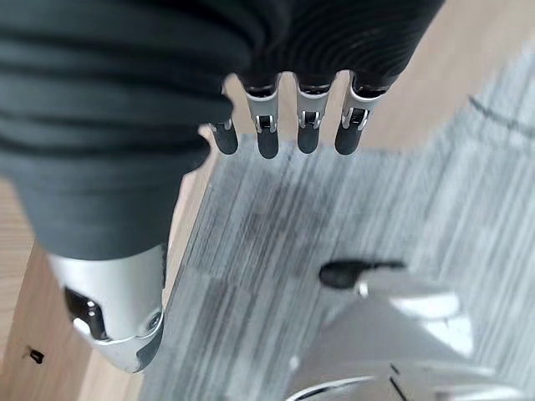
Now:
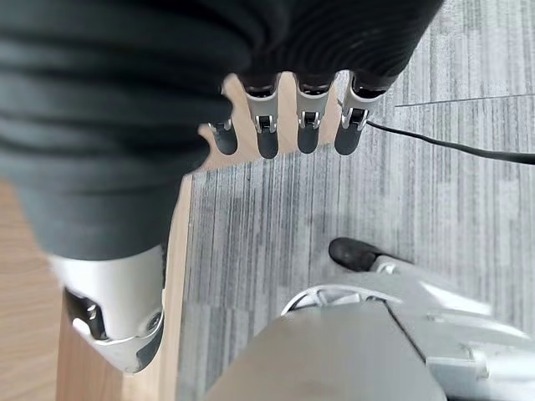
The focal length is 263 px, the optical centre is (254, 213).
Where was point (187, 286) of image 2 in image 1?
[189, 250]
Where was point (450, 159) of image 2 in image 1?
[504, 203]
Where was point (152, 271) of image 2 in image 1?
on the gripper
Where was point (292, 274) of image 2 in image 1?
[307, 270]
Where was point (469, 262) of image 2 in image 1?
[480, 304]
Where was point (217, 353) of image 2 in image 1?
[207, 324]
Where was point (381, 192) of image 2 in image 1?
[426, 214]
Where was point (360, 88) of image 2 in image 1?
on the gripper
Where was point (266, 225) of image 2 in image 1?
[294, 213]
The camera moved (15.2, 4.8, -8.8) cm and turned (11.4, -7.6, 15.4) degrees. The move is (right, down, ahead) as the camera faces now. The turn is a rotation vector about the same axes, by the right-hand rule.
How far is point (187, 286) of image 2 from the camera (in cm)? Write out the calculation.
Match in image 1: (189, 250)
Lens distortion: small
With the camera's turn undone = (189, 250) rotated by (-11.4, 7.6, -15.4) degrees = (242, 316)
Parallax in x = 242 - 187 = 55 px
Pixels from centre = 242 - 254 = -12 px
Depth = (focal length * move right - pixels from centre * move ahead) / parallax = (263 * 15.2 - (-12) * (-8.8)) / 55 = (3997.6 - 105.6) / 55 = 3892 / 55 = 70.8 cm
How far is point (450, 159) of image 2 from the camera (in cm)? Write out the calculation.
Match in image 1: (504, 203)
Lens distortion: small
With the camera's turn undone = (504, 203) rotated by (-11.4, 7.6, -15.4) degrees = (569, 177)
Parallax in x = 569 - 450 = 119 px
Pixels from centre = 569 - 254 = 315 px
Depth = (focal length * move right - pixels from centre * move ahead) / parallax = (263 * 15.2 - 315 * (-8.8)) / 119 = (3997.6 - (-2772)) / 119 = 6769.6 / 119 = 56.9 cm
